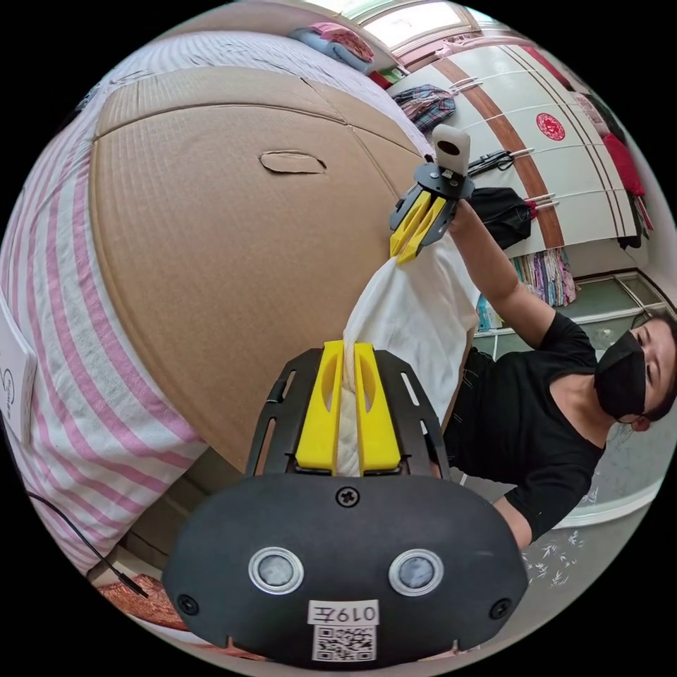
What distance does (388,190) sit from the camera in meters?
0.455

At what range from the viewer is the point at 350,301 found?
0.312m

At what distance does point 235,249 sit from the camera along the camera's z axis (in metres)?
0.203

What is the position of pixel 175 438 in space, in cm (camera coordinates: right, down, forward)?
(-18.0, 10.5, 15.7)

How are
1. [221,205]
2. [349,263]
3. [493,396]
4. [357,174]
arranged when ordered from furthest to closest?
[493,396], [357,174], [349,263], [221,205]

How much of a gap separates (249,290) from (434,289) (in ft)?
1.567

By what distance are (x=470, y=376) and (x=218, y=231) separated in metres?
0.934

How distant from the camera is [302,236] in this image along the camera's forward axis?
0.265 m

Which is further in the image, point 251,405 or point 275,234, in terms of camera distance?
point 275,234

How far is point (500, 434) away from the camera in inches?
20.47

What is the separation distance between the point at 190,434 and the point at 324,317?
22.5cm

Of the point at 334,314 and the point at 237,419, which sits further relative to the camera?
the point at 334,314

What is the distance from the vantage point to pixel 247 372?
20.4 cm

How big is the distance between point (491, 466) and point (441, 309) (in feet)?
2.101

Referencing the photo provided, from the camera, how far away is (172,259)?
0.514 ft

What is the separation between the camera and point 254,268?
0.218m

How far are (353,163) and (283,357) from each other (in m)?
0.490

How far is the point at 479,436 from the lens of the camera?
596 millimetres

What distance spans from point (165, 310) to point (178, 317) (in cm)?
1.7

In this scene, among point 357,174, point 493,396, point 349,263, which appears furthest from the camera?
point 493,396

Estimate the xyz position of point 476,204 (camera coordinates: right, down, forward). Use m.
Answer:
(1.771, -1.800, 1.855)

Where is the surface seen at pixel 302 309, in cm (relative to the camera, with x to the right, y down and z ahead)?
(-5.1, -4.3, 25.6)

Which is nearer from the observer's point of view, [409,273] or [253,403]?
[253,403]
